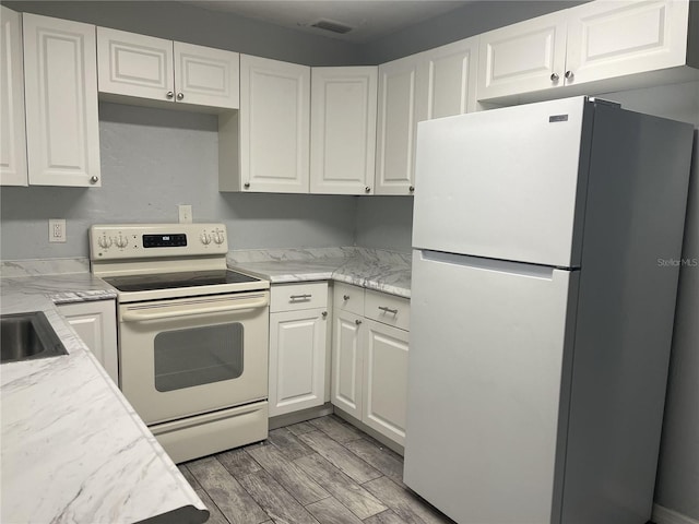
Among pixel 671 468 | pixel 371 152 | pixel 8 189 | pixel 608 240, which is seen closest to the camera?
pixel 608 240

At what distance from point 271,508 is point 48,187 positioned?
6.13 ft

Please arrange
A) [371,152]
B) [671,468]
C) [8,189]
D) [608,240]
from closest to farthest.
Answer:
[608,240] → [671,468] → [8,189] → [371,152]

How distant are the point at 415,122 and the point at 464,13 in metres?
0.70

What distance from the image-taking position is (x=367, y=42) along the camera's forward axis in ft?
11.8

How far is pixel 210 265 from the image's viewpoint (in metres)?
3.08

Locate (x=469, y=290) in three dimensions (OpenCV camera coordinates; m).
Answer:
(0.43, 0.10, 1.94)

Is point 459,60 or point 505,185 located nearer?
point 505,185

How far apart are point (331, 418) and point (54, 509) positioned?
249 centimetres

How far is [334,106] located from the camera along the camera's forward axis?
3125 millimetres

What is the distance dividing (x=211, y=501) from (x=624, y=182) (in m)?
2.02

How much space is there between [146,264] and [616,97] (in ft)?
7.87

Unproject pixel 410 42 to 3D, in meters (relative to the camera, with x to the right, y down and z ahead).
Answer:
(0.38, -1.36, 3.31)

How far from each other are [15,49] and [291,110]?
1.35 m

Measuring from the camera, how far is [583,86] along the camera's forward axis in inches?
84.6

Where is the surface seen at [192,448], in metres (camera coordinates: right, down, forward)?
(-0.76, 0.90, 2.60)

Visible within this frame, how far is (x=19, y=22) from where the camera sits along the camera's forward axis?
2238mm

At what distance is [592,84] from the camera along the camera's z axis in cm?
210

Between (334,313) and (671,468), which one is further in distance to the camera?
(334,313)

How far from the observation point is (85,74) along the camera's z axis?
7.93ft

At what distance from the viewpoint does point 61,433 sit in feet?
3.08

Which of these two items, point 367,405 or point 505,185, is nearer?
point 505,185

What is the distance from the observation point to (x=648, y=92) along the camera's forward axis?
217 centimetres
